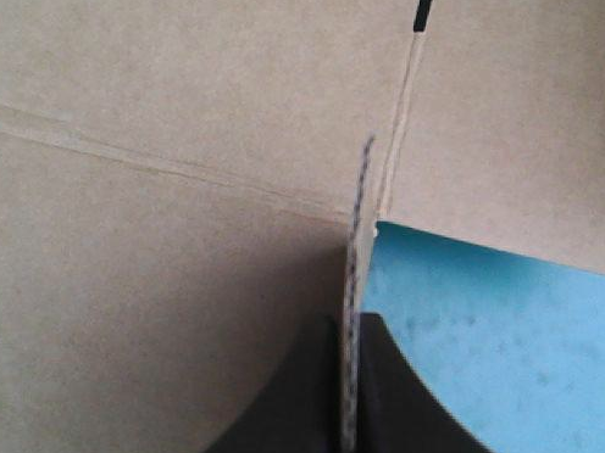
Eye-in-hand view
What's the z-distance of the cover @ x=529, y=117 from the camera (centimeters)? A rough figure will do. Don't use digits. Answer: twenty-three centimetres
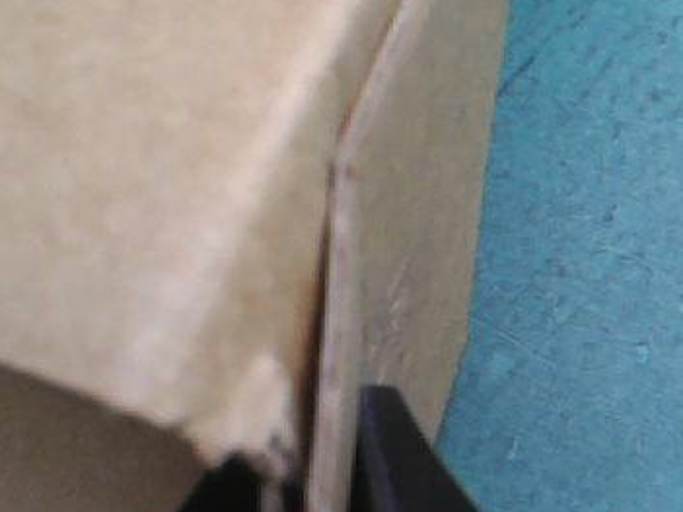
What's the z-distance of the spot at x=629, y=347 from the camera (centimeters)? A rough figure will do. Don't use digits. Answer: twenty-six centimetres
